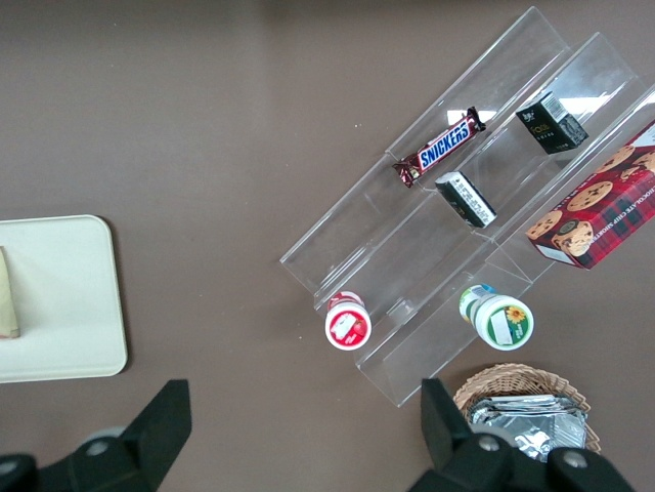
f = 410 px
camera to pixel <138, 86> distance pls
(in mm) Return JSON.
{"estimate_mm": 606}

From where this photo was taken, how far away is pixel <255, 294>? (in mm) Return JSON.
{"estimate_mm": 634}

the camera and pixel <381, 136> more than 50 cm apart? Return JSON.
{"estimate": true}

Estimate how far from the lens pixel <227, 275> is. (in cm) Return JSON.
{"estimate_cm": 63.2}

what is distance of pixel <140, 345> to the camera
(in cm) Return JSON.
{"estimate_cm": 64.7}

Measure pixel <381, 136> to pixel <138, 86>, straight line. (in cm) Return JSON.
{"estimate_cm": 36.8}

